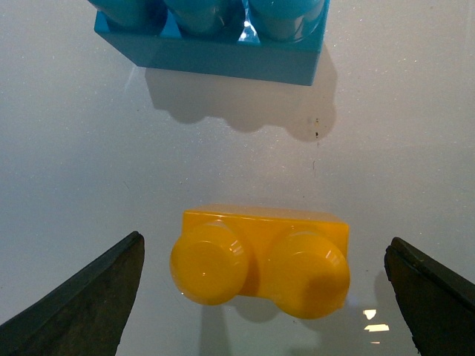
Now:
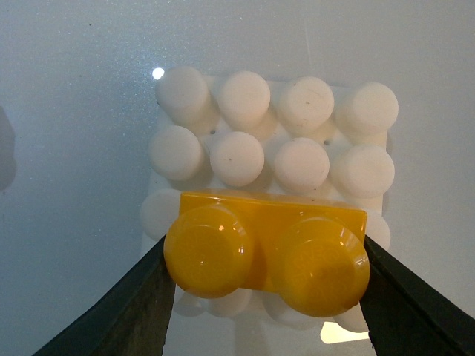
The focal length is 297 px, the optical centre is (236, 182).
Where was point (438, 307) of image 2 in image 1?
on the gripper
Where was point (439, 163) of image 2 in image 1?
out of view
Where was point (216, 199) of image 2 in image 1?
moved
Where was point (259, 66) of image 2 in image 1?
out of view
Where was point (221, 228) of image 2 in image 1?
moved
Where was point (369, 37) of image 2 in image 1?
out of view
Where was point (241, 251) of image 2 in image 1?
moved
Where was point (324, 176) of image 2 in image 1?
moved
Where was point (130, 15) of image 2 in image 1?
out of view
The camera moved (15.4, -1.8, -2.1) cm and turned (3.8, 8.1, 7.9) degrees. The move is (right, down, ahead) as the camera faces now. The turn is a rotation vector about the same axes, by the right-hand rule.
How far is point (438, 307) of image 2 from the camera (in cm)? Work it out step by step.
Same point in image 1: it moves with the camera, so can't triangulate
Depth: about 6.8 cm
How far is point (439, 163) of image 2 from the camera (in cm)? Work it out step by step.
Same point in image 1: out of view, so can't triangulate
Depth: about 15.8 cm
